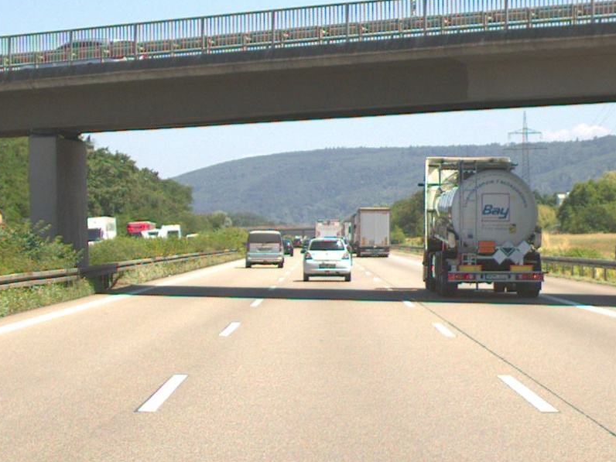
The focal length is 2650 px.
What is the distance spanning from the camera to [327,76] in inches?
2725

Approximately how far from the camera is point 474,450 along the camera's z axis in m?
18.9

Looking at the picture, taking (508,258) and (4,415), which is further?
(508,258)

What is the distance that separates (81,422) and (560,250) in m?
45.9

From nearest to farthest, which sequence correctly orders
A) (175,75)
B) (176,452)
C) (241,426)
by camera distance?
(176,452), (241,426), (175,75)

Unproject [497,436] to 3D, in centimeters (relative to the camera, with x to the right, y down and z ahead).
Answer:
(145, 156, 2021)

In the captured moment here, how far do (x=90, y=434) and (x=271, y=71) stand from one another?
49.8m

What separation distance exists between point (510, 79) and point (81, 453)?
156ft

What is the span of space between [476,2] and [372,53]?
10.3 feet

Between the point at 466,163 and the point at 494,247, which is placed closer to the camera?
the point at 494,247

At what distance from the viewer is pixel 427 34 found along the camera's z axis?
66.1 m

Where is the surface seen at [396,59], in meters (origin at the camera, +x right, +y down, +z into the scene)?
(2.18, -4.18, 65.46)

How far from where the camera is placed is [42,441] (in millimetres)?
19348

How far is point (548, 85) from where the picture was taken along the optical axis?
6453cm

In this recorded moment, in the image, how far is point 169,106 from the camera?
73.3m

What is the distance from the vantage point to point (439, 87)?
219 ft

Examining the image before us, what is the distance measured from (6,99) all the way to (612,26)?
907 inches

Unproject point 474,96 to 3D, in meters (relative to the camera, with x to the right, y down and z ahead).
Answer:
(4.15, -3.33, 66.11)

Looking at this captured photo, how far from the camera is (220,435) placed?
66.2ft

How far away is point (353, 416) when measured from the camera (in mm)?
22288

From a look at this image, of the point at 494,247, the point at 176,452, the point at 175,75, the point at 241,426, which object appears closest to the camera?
the point at 176,452

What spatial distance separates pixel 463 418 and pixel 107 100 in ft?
176
